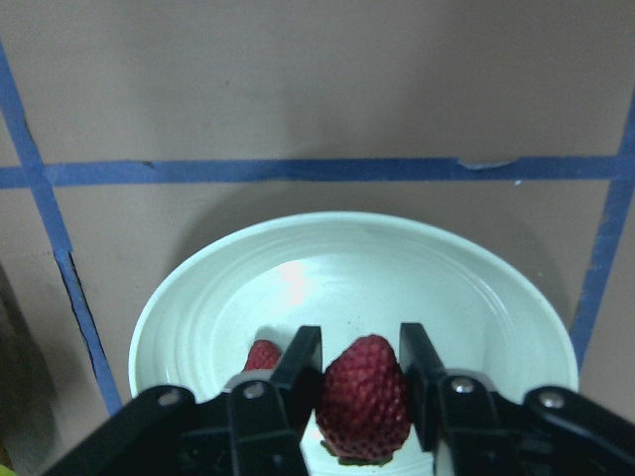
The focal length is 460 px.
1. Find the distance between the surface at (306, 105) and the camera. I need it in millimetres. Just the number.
170
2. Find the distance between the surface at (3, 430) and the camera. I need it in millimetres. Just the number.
266
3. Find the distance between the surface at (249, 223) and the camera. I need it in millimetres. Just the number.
195
